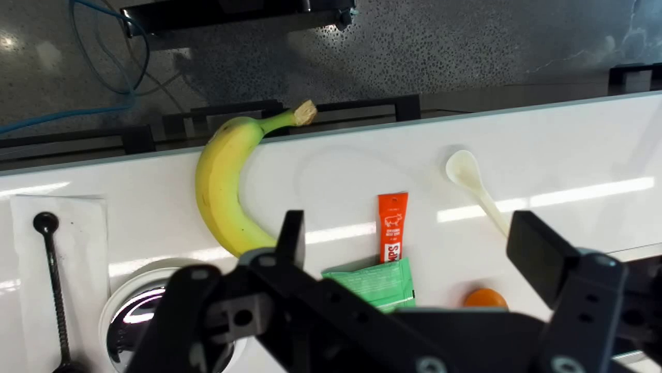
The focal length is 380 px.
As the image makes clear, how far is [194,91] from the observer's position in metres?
1.168

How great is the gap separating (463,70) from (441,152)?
0.988m

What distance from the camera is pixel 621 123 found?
18.18 inches

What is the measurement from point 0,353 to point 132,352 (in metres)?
0.137

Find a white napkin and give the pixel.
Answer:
[85,248]

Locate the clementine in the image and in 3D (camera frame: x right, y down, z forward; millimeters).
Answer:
(484, 299), at (183, 134, 459)

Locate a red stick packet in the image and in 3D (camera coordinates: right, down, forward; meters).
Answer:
[391, 223], at (0.066, 0.039, 0.429)

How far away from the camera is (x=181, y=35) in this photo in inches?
44.09

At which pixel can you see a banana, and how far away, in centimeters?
(217, 191), 36.5 centimeters

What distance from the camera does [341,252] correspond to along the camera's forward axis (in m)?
0.438

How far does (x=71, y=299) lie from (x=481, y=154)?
0.471 metres

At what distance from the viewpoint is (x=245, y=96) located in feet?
3.932

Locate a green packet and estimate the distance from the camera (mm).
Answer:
[380,282], 427 mm

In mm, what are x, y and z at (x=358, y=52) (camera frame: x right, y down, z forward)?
(81, -437, 1220)

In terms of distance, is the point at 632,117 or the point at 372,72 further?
the point at 372,72

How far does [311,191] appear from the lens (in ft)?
1.360

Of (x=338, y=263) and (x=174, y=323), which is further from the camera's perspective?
(x=338, y=263)

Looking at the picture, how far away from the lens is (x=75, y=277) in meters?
0.389

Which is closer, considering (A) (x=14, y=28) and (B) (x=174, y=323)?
(B) (x=174, y=323)

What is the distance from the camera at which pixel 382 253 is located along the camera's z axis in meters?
0.434

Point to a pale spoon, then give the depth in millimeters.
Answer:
(465, 170), 433 millimeters

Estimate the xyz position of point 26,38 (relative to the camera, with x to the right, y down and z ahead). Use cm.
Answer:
(-85.1, -41.4, 105.3)

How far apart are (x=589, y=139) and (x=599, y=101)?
4.6cm
